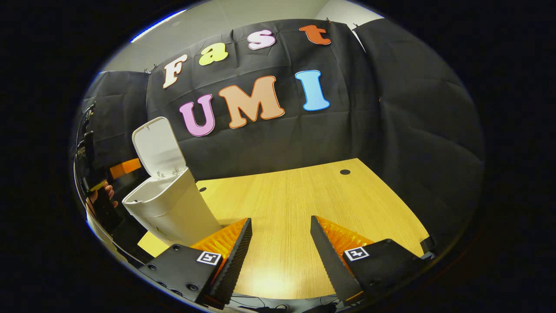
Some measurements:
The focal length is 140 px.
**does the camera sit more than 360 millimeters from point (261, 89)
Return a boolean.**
True

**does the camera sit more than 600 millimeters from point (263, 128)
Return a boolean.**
True

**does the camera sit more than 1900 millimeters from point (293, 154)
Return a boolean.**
False

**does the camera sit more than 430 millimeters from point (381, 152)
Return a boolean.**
True

